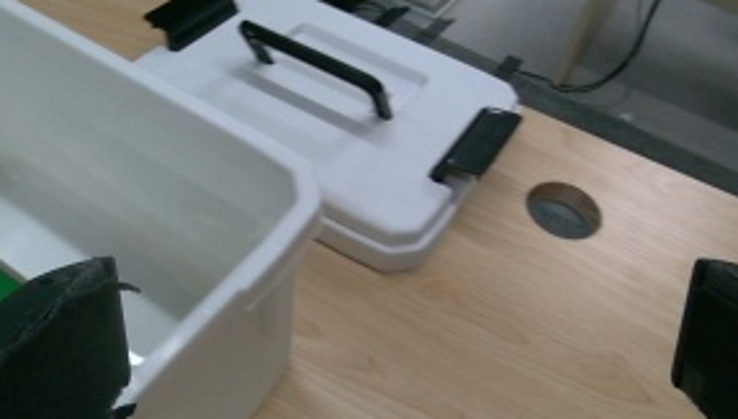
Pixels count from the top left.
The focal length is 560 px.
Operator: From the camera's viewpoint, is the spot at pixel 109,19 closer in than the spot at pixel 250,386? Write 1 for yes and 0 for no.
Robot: 0
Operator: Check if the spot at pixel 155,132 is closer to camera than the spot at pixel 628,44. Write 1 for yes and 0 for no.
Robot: 1
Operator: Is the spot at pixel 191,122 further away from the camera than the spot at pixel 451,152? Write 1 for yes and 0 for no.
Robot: 0
